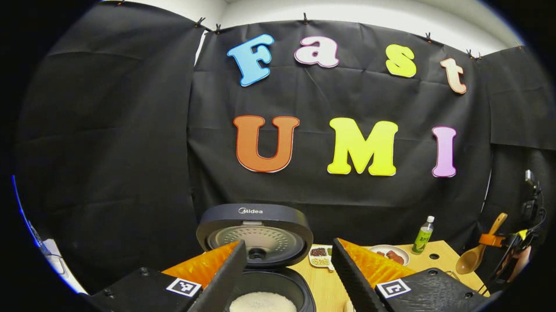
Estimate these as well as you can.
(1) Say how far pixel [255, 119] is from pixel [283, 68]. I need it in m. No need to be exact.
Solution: 0.33 m
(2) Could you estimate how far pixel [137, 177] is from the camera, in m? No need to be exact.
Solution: 0.61 m
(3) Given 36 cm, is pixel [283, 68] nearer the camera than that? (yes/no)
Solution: No
